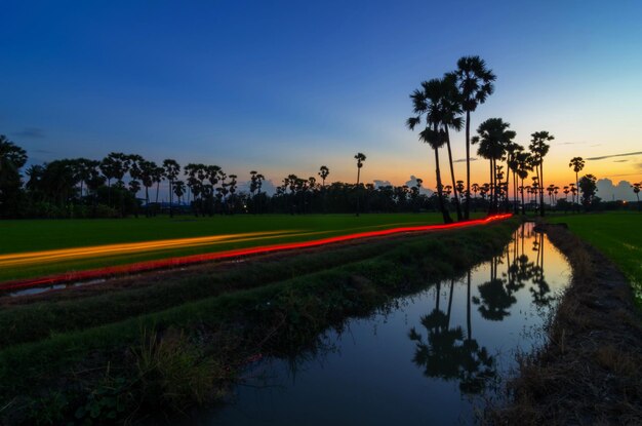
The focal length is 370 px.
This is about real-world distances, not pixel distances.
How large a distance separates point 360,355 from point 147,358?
4534mm

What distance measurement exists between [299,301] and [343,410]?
409 cm

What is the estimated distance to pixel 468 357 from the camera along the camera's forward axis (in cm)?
837

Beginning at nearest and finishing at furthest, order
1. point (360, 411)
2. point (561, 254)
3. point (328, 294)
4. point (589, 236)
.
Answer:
point (360, 411) → point (328, 294) → point (561, 254) → point (589, 236)

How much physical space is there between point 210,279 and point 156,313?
3.85m

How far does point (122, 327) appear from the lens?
7387 mm

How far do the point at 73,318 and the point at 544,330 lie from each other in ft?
37.2

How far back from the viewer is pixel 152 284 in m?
11.7

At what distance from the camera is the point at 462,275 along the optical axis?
1858 cm

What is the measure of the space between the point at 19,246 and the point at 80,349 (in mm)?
23914

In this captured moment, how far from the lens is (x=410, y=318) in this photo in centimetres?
1140

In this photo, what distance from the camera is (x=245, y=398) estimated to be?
6.48m

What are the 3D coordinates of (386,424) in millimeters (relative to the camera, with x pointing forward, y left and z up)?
(5680, -997, -3234)

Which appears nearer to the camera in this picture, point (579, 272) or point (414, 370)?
point (414, 370)

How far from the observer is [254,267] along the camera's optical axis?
14.5 metres

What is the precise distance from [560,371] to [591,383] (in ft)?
1.47

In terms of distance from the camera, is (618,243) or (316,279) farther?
(618,243)

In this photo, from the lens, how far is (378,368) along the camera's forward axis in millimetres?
7824

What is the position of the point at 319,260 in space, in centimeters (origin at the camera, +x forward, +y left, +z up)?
(1700, 7, -216)

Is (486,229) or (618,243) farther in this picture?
(486,229)

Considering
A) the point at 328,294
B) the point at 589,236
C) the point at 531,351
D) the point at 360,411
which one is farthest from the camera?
the point at 589,236

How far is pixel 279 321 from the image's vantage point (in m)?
9.35

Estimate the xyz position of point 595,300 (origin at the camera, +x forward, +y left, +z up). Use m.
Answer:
(10.94, -8.09, -2.57)
